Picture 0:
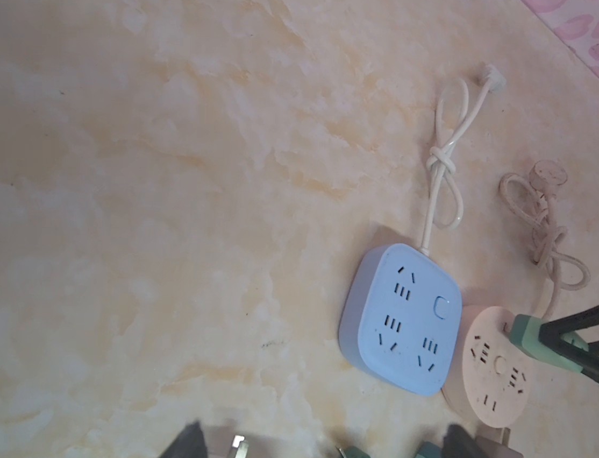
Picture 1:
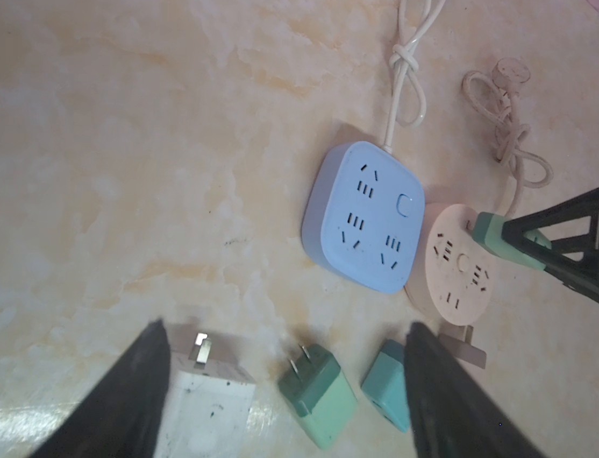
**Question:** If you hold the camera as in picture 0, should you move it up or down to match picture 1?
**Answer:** down

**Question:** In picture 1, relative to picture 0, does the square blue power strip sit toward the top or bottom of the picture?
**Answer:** top

